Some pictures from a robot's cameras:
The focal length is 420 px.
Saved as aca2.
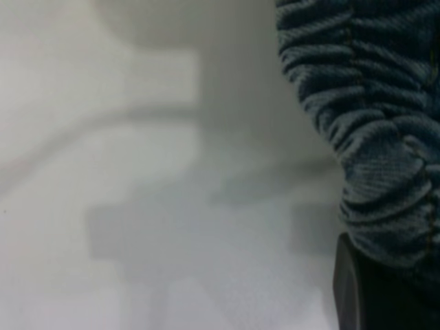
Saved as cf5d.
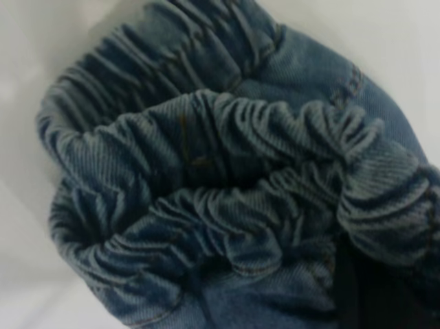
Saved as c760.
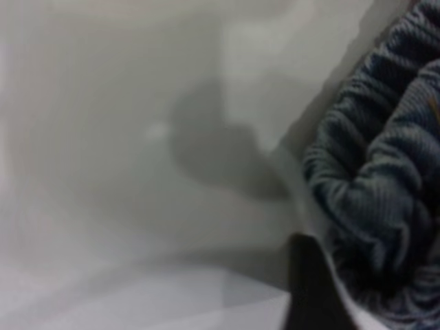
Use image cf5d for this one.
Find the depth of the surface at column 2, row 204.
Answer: Around 21.4 centimetres
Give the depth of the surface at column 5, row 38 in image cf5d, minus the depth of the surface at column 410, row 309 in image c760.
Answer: 8.1 centimetres
